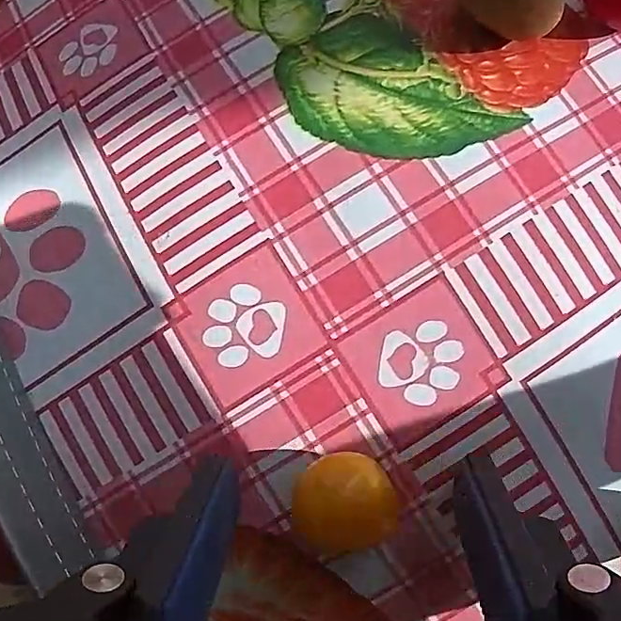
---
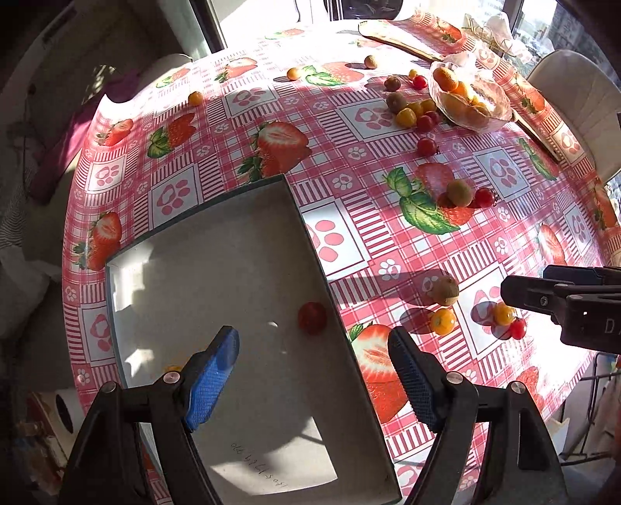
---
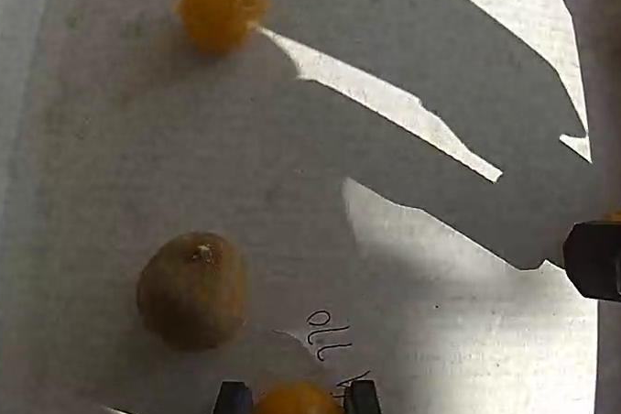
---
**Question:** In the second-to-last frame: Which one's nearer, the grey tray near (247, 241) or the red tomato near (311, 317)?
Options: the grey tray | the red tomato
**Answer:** the red tomato

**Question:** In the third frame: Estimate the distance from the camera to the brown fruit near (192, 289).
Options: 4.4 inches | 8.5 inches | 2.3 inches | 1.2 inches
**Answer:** 4.4 inches

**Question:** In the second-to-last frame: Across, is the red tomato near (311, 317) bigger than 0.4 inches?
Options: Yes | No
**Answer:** Yes

